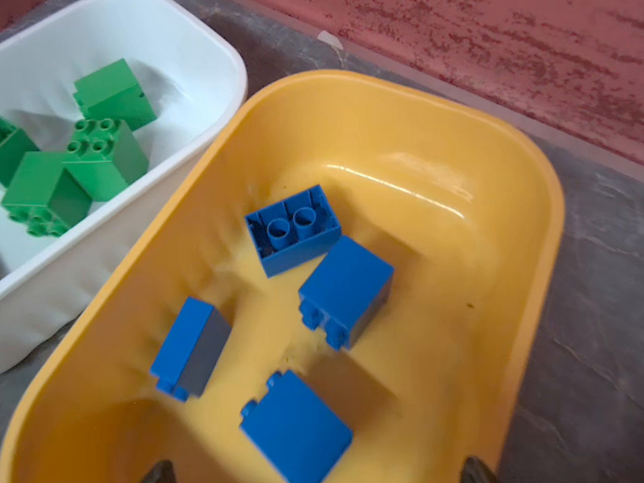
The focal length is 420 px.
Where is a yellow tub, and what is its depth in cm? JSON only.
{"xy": [444, 191], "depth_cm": 24.8}
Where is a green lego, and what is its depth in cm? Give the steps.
Location: (109, 96)
Edge pixels: (84, 116), (141, 87)
Size in the image = √((141 − 84)² + (116 − 87)²) = 64 px
Actual size ≈ 4.2 cm
Depth = focal length × actual size ÷ size in the image = 420 × 4.2 ÷ 64 = 27.6 cm
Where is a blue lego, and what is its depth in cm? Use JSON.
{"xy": [300, 434], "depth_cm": 17.5}
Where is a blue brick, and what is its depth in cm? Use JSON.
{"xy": [345, 289], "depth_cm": 20.3}
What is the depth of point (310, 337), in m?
0.227
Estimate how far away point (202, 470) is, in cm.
20.2
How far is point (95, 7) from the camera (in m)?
0.286
